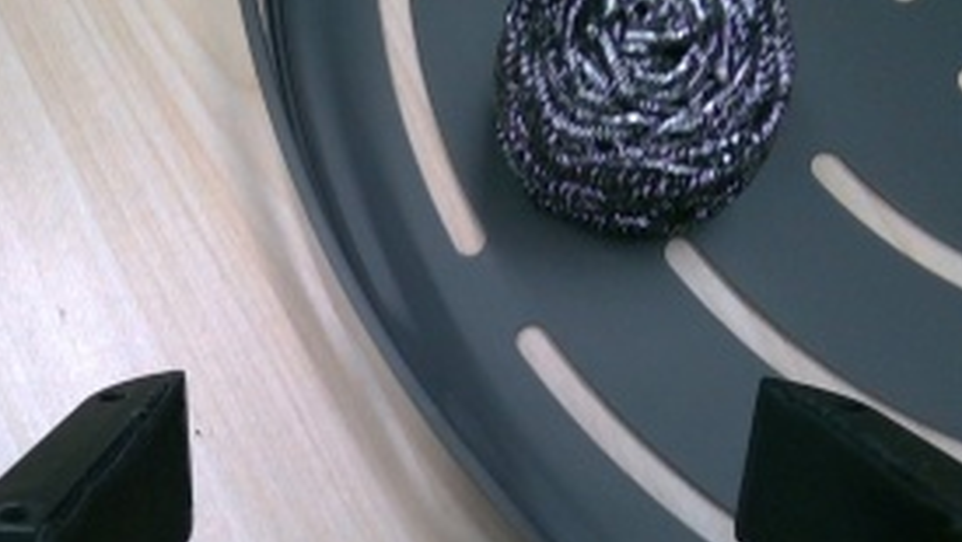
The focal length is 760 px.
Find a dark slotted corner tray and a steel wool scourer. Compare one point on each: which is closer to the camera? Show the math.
Dark slotted corner tray: at (669, 354), depth: about 17.4 cm
Steel wool scourer: at (645, 82), depth: about 14.2 cm
Compare the depths: 14.2 < 17.4
Answer: steel wool scourer
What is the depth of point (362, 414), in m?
0.177
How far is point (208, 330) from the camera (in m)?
0.181
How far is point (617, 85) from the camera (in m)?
0.142
